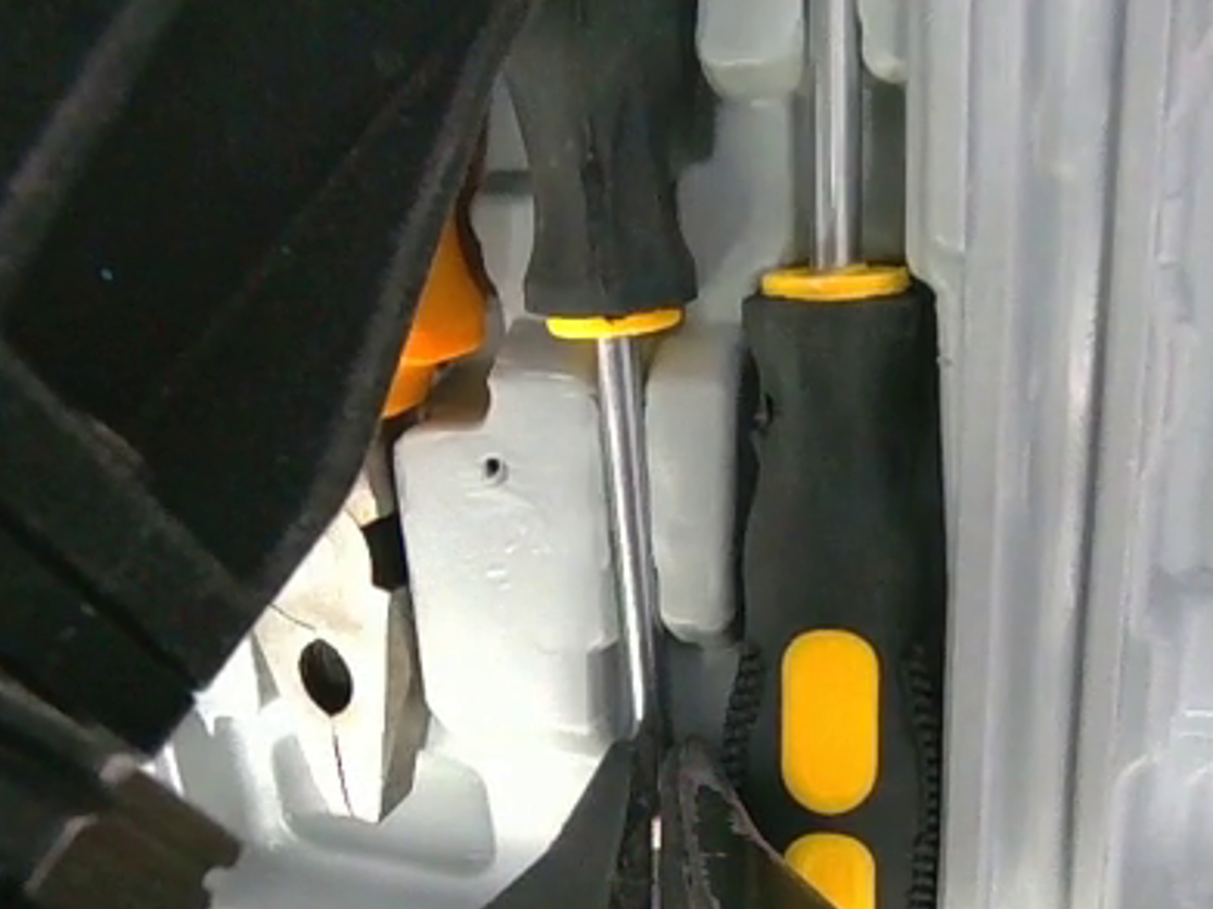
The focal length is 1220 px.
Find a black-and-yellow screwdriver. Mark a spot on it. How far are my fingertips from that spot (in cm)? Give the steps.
Where the fingertips would meet: pixel (666, 771), depth ≈ 14.9 cm
Black-and-yellow screwdriver: pixel (836, 705), depth ≈ 13.0 cm
Ahead = object depth − fingertip depth = 13.0 − 14.9 = -1.9 cm
Right of the fingertips ≈ 1.8 cm
Down from the fingertips ≈ -0.9 cm
Straight-line distance = √(ahead² + right² + down²) = √((-1.9)² + 1.8² + (-0.9)²) = 2.8 cm
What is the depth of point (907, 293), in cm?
11.6
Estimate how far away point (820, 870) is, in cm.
13.5
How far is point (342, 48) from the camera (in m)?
0.075
